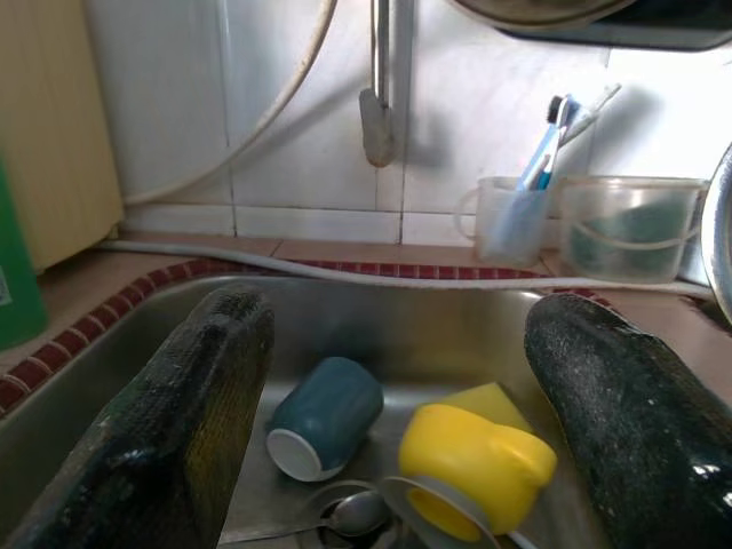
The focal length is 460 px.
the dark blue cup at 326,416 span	112 millimetres
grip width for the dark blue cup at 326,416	78 millimetres
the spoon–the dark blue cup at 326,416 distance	81 millimetres
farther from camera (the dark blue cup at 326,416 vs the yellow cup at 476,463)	The dark blue cup
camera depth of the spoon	374 millimetres
